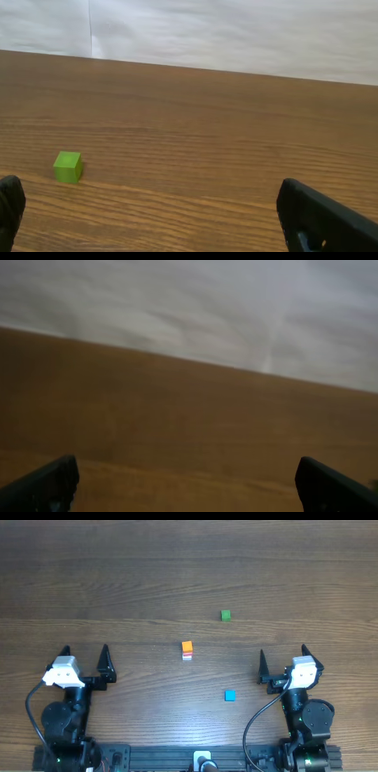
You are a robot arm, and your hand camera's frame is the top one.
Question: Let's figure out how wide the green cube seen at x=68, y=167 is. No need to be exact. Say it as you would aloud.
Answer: thirty-five millimetres

